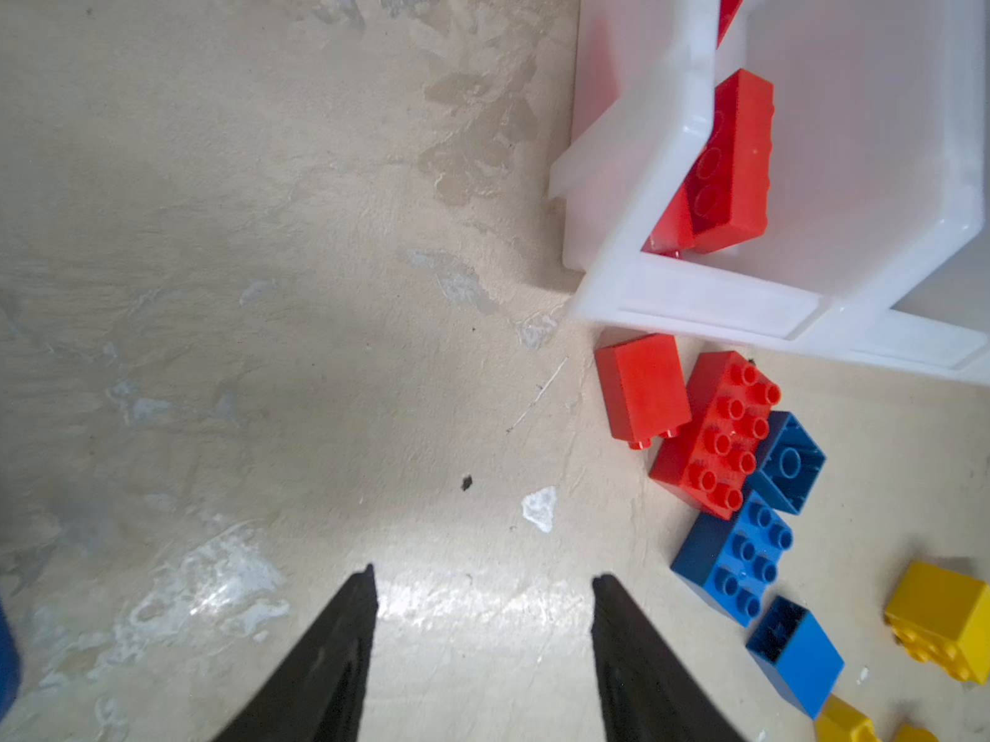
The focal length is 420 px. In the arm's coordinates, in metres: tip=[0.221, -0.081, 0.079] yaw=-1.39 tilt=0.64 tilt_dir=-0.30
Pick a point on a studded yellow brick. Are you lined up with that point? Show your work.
Studded yellow brick: at (844, 724)
Going straight down, the gripper lands at: (422, 521)
Error right in the picture ~ 0.211 m
Error up in the picture ~ -0.109 m
Picture right, in the arm's axes = (cos(yaw), sin(yaw)) = (cos(-1.39), sin(-1.39)) = (0.180, -0.984)
Picture up, in the arm's axes = (-sin(yaw), cos(yaw)) = (0.984, 0.180)
Move = error right * picture right + error up * picture up = 0.211 * (0.180, -0.984) + (-0.109) * (0.984, 0.180) = (-0.069, -0.227) m
New position = tip + move = (0.221, -0.081) + (-0.069, -0.227) = (0.152, -0.308) m
Distance to move = sqrt((-0.069)**2 + (-0.227)**2) = 0.237 m
Lined up (within 0.02 m)? 0.237 >= 0.02, so no
